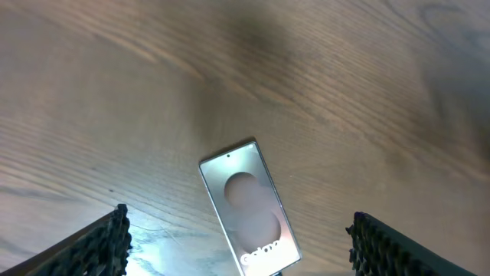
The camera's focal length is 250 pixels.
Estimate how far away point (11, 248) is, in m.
0.26
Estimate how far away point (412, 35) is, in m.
0.41
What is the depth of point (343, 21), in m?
0.38
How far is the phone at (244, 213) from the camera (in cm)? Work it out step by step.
Actual size ~ 7.8 cm
Opposite edges: (221, 223), (280, 200)
Size in the image = sqrt((280 - 221)**2 + (223 - 200)**2) = 63 px
Distance from the camera = focal length * actual size / size in the image = 250 * 7.8 / 63 = 31.0 cm
